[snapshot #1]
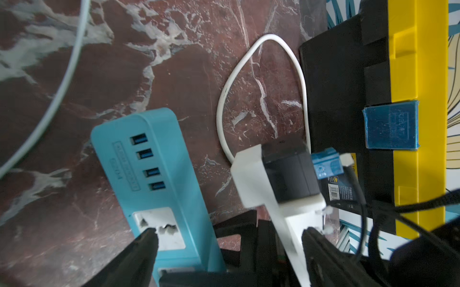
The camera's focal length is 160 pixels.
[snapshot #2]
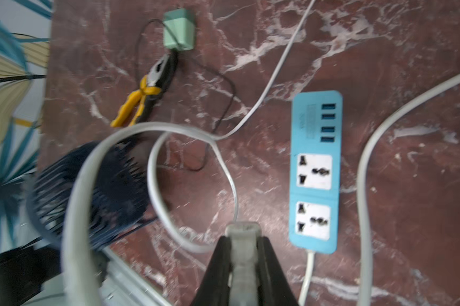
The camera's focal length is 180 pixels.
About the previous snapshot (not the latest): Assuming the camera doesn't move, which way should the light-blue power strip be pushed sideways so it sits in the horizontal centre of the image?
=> right
